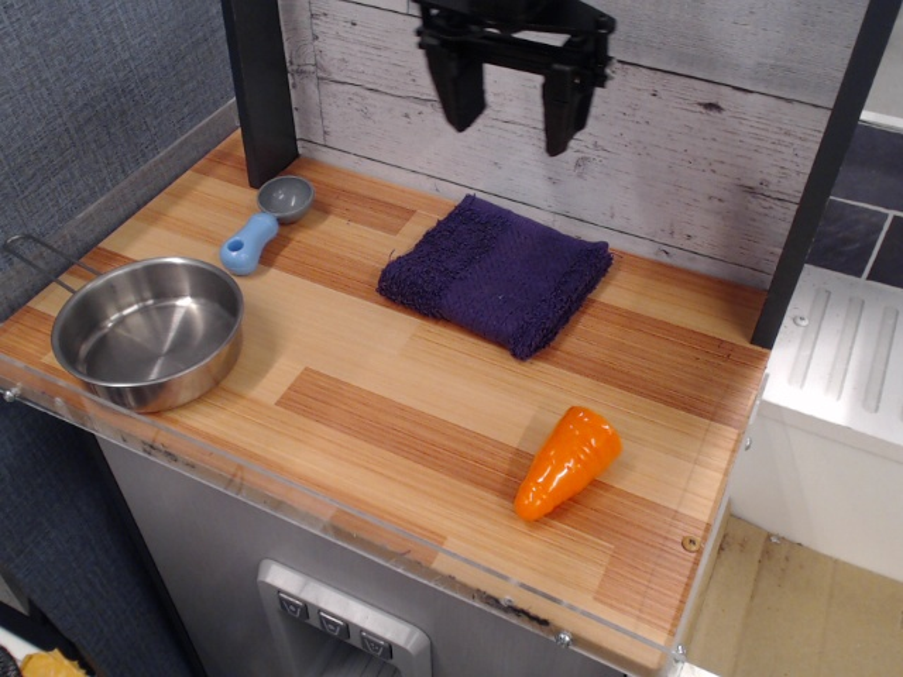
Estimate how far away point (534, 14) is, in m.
0.38
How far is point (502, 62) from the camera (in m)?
0.41
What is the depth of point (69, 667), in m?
0.26
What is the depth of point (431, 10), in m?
0.42
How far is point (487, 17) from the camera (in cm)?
38.7
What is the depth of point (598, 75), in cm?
38.4
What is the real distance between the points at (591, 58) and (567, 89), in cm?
1.7
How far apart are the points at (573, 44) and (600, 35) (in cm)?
1.7
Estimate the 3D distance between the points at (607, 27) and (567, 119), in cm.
4.6
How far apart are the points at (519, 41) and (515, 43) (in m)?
0.002
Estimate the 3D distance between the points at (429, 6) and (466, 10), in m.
0.02
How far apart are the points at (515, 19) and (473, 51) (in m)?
0.04
